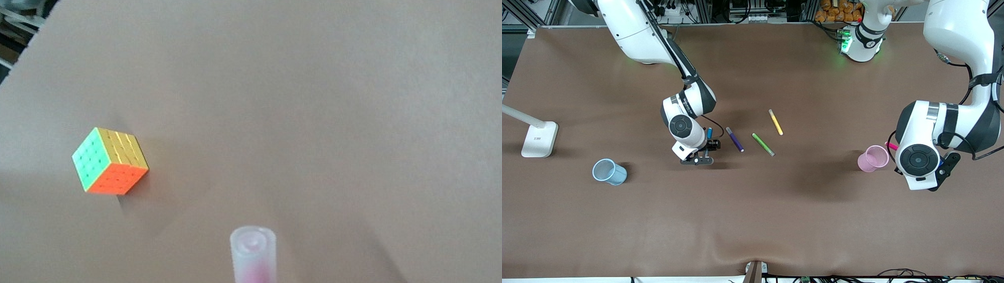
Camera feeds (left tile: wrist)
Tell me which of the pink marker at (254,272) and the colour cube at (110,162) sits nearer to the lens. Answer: pink marker
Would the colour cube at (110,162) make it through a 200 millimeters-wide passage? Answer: yes
